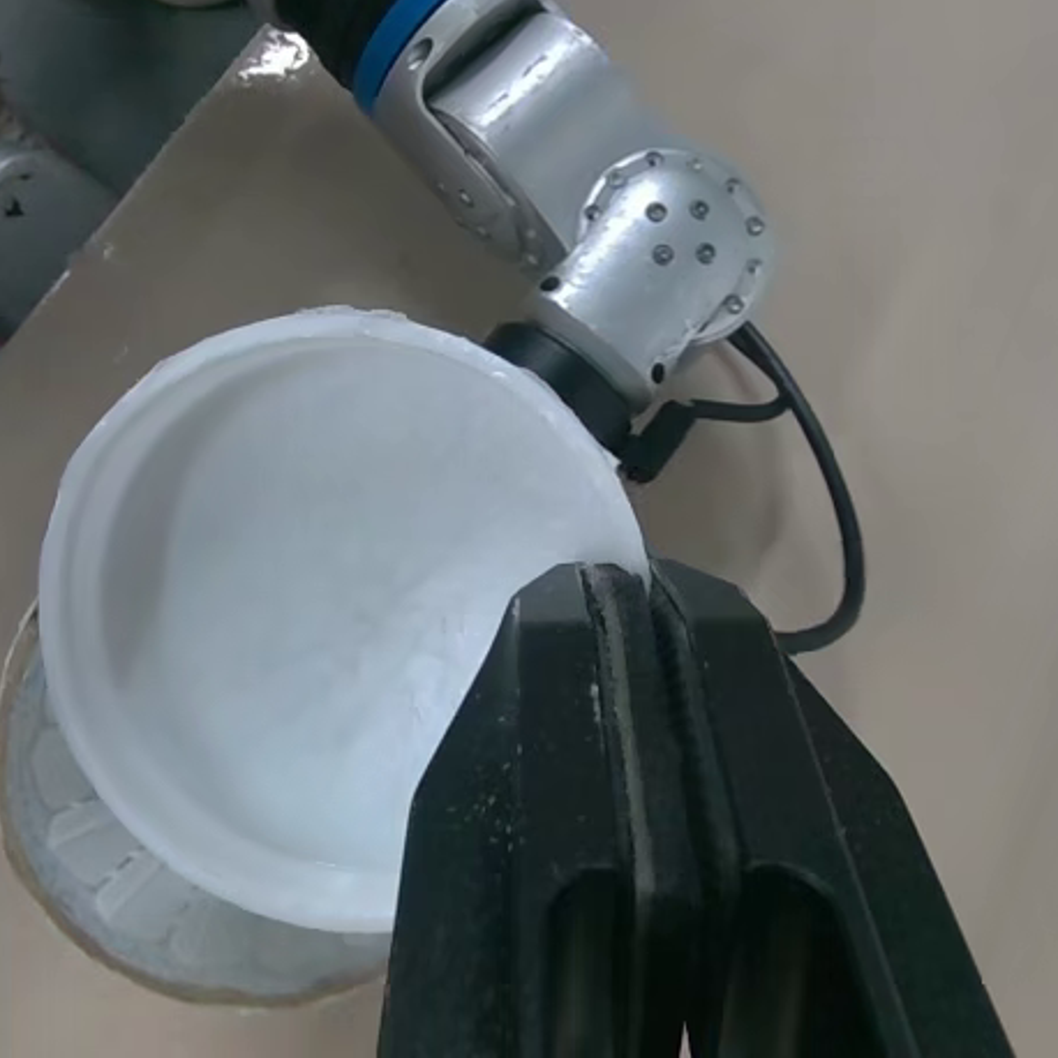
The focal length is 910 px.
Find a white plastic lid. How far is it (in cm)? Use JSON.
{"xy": [299, 527], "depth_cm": 11.3}
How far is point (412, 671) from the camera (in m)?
0.115
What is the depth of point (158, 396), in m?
0.102
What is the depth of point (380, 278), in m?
0.290
